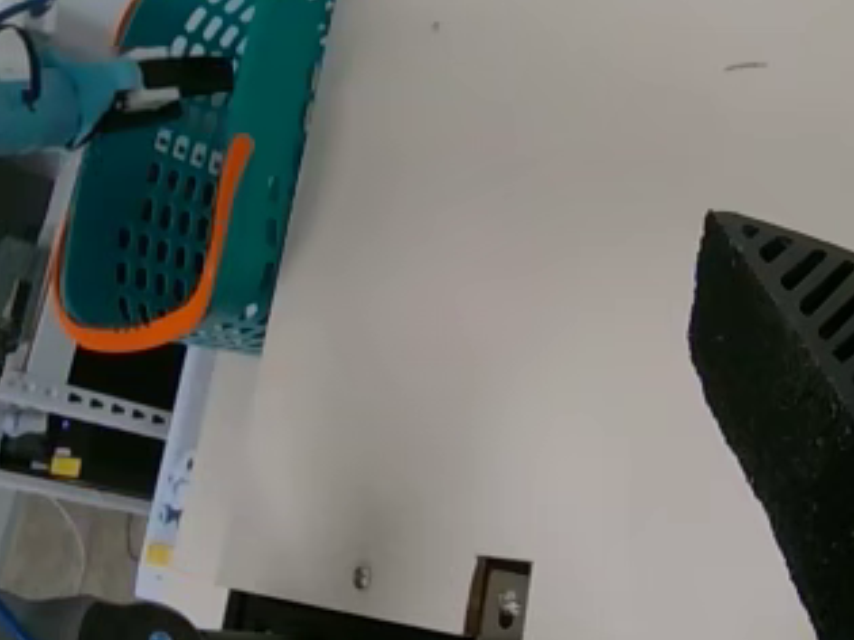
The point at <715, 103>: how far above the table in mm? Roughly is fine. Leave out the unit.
0
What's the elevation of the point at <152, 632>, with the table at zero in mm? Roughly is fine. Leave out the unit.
117
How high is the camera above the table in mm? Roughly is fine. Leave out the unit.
403
